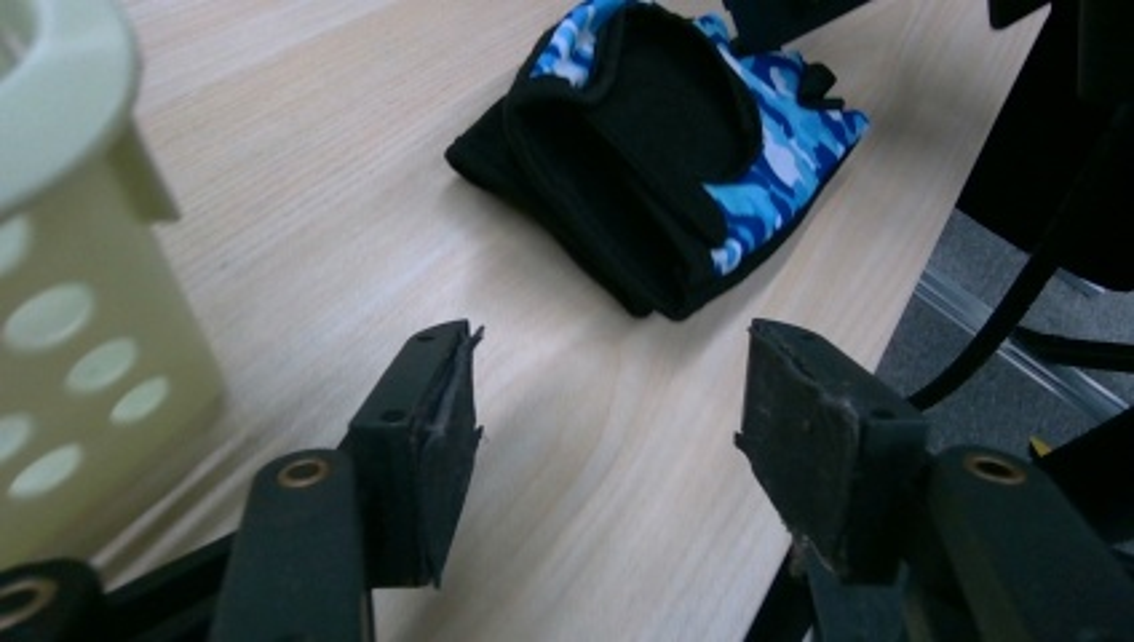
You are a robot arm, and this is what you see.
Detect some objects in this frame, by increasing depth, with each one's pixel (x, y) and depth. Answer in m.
- light green plastic basket: [105, 362]; 0.081 m
- blue camouflage pouch: [667, 161]; 0.148 m

